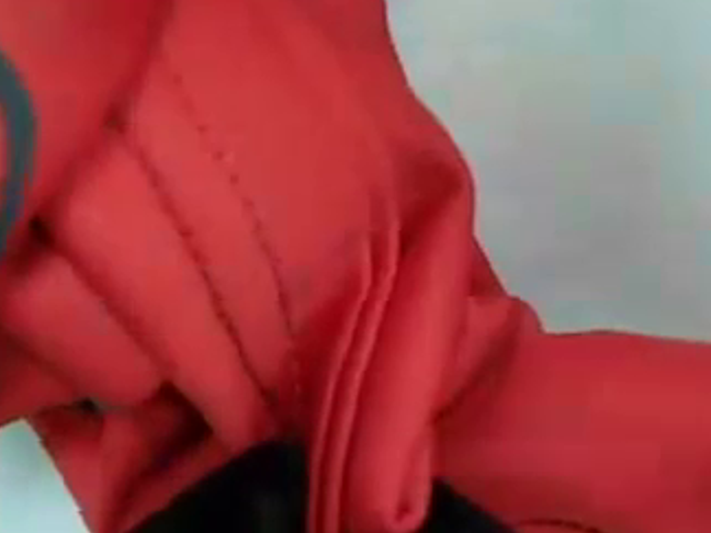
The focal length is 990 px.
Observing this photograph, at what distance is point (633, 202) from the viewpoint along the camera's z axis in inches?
5.66

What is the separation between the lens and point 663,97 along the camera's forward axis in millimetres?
138

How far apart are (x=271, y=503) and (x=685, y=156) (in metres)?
0.076

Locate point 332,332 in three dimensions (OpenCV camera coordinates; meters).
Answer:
(-0.003, 0.008, 0.122)

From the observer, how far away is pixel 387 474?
0.114m

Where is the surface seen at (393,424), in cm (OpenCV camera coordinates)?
(0.5, 1.9, 11.6)

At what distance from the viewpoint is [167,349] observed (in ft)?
0.386

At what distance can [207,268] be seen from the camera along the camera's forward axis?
11.7 centimetres

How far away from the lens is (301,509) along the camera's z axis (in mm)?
118

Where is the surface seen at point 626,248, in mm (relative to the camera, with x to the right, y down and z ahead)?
(40, -3, 146)

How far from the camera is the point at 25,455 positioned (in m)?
0.158

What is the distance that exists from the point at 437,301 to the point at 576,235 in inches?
1.34

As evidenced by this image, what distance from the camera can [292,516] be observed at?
4.63 inches

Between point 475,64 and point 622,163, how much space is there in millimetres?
26

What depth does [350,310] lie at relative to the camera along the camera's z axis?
0.395 ft
